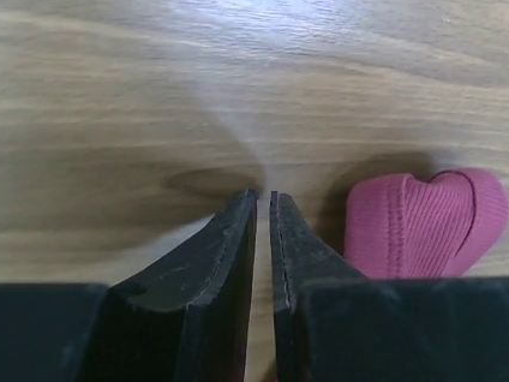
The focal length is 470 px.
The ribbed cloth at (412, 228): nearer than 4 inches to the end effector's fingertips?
Yes
